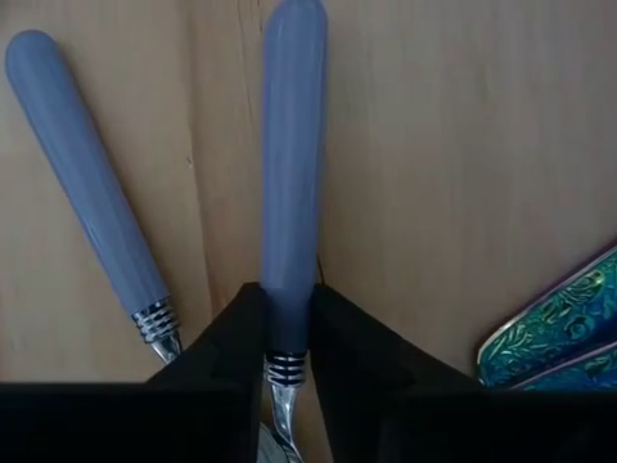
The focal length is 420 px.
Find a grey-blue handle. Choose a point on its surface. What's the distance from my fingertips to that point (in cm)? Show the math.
Where the fingertips would meet: at (294, 308), depth ≈ 11.0 cm
Grey-blue handle: at (40, 77), depth ≈ 9.8 cm
Forward = object depth - fingertip depth = 9.8 - 11.0 = -1.2 cm
Right of the fingertips ≈ -6.1 cm
Down from the fingertips ≈ -5.6 cm
Straight-line distance = √(forward² + right² + down²) = √((-1.2)² + (-6.1)² + (-5.6)²) = 8.4 cm
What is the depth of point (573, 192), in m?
0.086
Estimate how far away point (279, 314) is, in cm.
9.4
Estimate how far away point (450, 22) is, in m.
0.087
